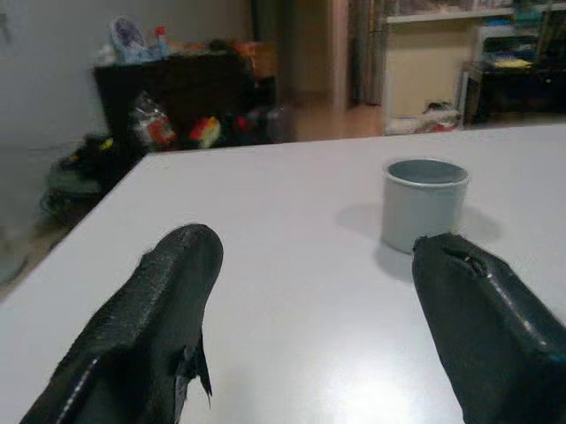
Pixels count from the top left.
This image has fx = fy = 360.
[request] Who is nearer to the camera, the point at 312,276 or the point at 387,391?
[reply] point at 387,391
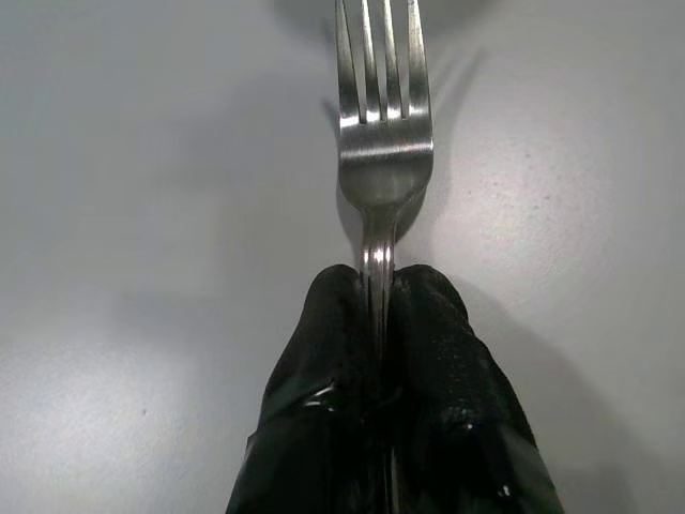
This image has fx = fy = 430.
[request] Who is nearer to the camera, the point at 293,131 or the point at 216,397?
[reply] point at 216,397
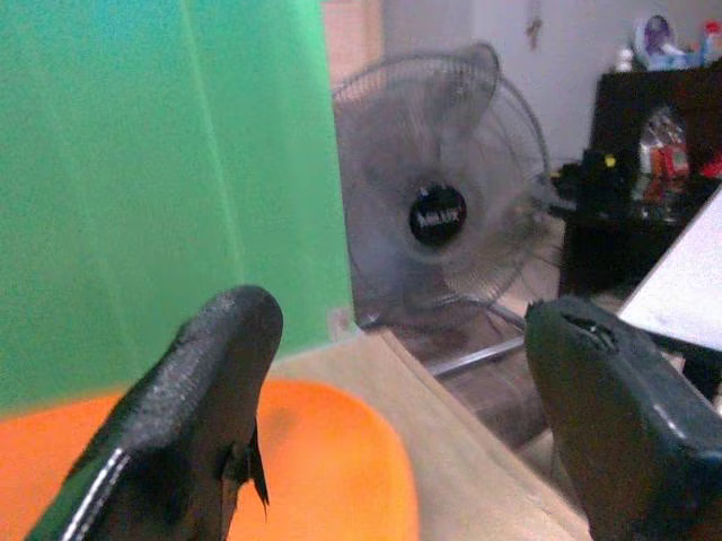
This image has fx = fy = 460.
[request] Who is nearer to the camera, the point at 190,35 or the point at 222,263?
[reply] point at 190,35
